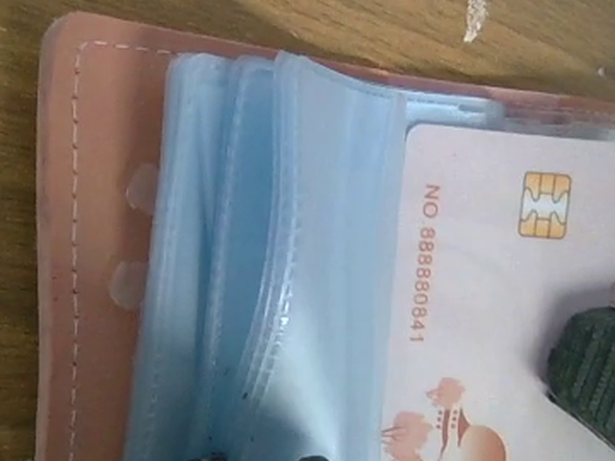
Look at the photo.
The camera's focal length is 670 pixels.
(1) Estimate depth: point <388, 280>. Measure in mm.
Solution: About 112 mm.
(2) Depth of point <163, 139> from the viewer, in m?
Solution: Approximately 0.085 m.
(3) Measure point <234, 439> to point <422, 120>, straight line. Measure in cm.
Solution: approx 6.2 cm
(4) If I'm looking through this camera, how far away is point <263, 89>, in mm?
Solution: It's roughly 89 mm from the lens.
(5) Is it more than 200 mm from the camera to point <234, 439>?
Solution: No
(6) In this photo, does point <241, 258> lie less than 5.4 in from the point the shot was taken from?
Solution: Yes
